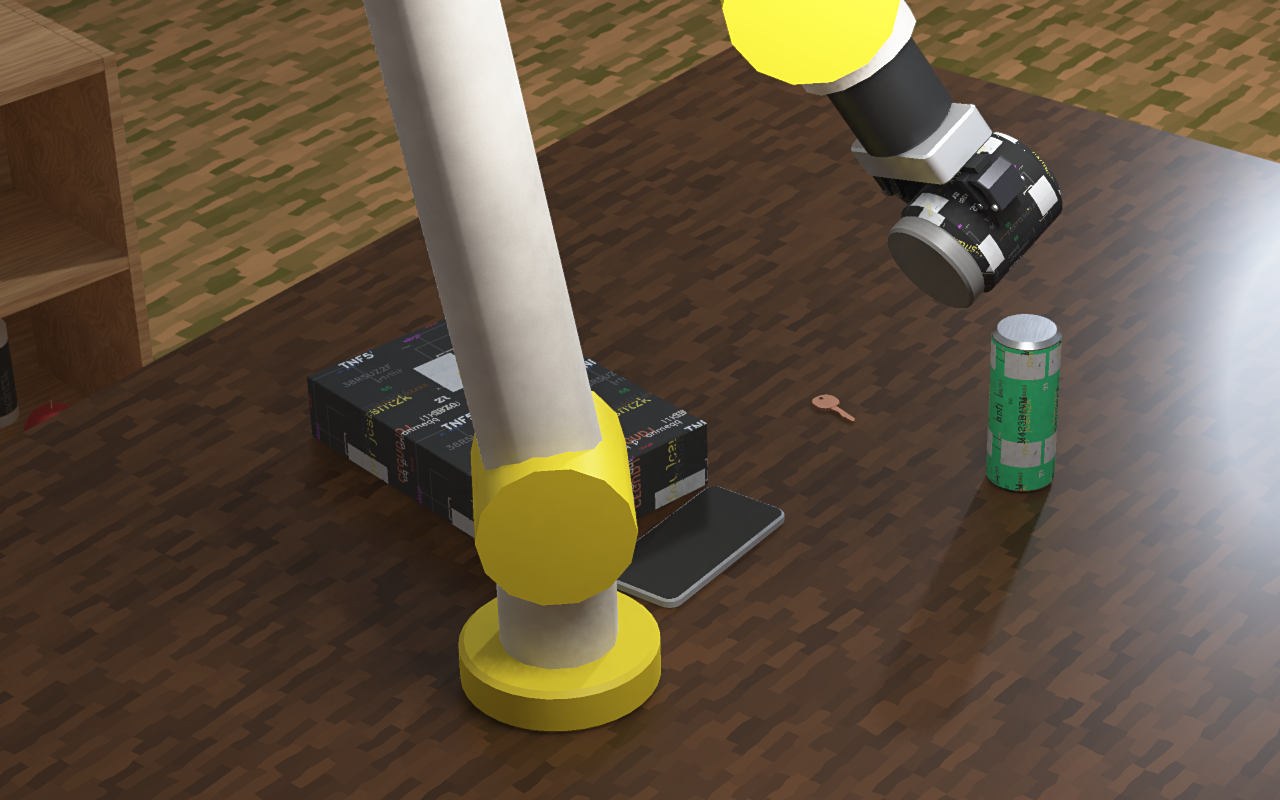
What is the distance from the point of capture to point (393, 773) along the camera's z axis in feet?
6.58

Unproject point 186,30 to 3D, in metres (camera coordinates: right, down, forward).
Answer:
(-0.846, -0.689, 5.512)

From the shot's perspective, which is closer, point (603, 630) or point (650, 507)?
point (603, 630)

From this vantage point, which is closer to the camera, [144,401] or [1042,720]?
[1042,720]

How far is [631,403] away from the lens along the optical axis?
231.7 centimetres

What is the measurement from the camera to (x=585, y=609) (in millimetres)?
2029

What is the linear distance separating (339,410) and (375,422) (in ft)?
0.16

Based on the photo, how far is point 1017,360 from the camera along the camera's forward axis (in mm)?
2232

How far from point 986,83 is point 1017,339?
0.78 meters

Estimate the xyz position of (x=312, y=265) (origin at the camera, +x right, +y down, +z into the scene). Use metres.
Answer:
(-0.519, -0.213, 4.679)

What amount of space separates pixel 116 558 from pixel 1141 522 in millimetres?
781

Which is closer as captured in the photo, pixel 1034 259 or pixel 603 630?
pixel 603 630

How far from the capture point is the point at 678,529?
224.7cm

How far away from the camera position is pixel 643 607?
2113 millimetres

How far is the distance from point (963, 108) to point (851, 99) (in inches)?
2.94

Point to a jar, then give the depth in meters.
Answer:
(966,236), 1.896 meters

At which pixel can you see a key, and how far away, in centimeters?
(830, 406), 241.1 centimeters

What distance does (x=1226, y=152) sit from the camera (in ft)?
9.21

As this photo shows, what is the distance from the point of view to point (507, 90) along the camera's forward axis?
184.5 cm
